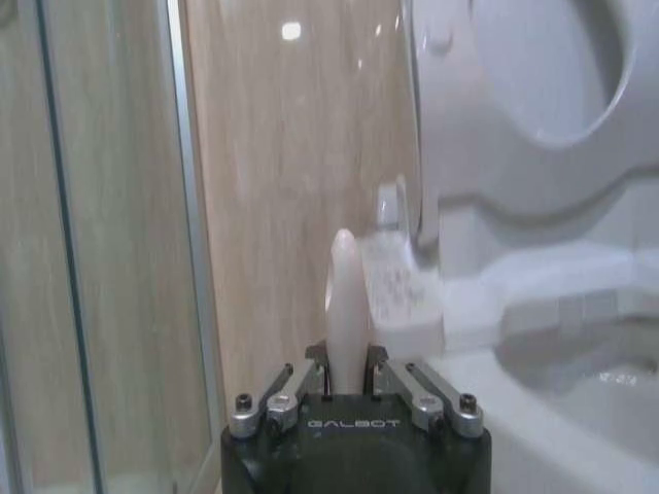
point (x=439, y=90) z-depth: 41.0cm
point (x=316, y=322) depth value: 72.6cm
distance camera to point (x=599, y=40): 48.3cm
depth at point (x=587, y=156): 40.8cm
